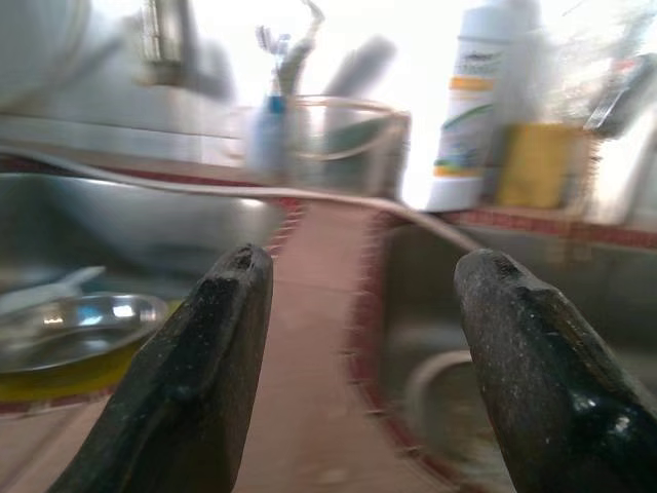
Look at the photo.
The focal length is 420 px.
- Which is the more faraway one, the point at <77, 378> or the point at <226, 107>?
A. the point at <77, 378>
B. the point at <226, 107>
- B.
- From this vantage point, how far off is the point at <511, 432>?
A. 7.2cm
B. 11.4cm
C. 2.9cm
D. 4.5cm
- A.
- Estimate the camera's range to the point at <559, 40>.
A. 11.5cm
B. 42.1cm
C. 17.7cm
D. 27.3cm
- B.
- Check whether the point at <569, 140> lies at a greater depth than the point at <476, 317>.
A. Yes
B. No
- A.
